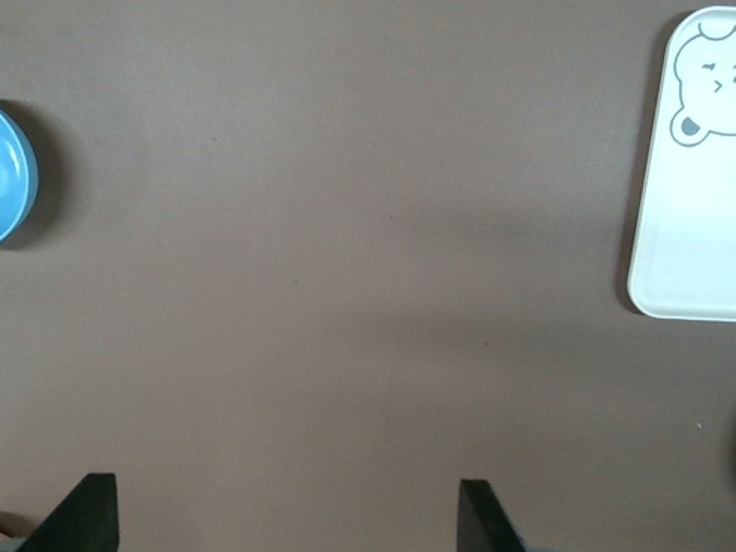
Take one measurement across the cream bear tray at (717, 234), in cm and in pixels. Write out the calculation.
Actual size ≈ 27.2 cm
Opposite edges: (713, 8), (713, 319)
Size in pixels = 319 − 8 = 311 px
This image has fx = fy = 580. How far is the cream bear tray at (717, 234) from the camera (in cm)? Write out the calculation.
Distance = focal length × actual size / size in pixels = 580 × 27.2 / 311 = 50.7 cm
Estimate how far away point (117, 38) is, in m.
0.501
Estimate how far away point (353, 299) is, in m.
0.546
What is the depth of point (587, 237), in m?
0.529
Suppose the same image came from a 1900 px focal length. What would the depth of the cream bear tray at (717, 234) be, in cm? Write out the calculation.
Distance = focal length × actual size / size in pixels = 1900 × 27.2 / 311 = 166.2 cm
